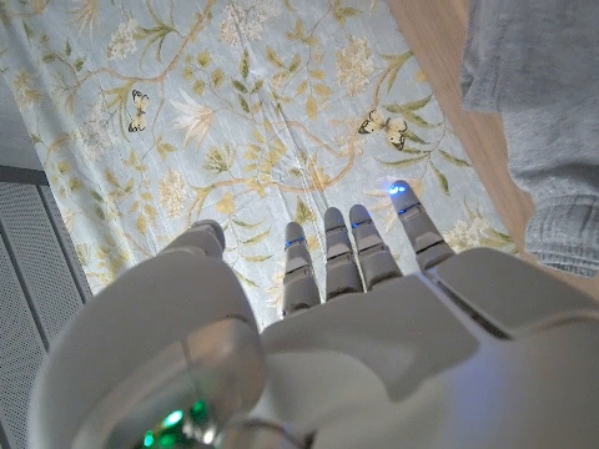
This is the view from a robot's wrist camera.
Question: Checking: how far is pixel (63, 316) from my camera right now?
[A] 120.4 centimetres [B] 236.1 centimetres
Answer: [A] 120.4 centimetres

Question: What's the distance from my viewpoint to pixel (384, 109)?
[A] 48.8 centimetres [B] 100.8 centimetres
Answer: [A] 48.8 centimetres

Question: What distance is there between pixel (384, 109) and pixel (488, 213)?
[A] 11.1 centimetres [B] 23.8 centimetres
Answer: [B] 23.8 centimetres

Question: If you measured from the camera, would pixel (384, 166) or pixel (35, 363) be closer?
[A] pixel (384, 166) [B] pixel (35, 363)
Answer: [A] pixel (384, 166)

